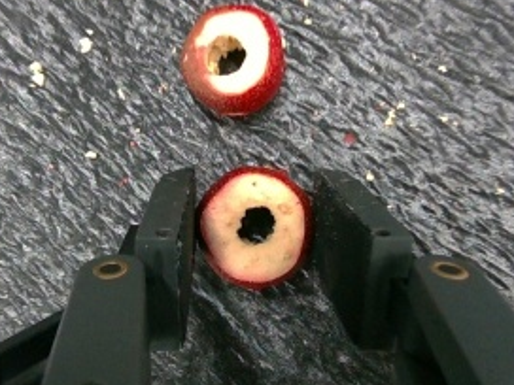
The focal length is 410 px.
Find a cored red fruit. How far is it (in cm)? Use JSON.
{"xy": [256, 227], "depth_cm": 8.6}
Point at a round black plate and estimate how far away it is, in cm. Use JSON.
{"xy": [12, 87], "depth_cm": 13.1}
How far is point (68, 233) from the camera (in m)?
0.126
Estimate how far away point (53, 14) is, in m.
0.132
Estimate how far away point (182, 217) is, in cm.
7.6
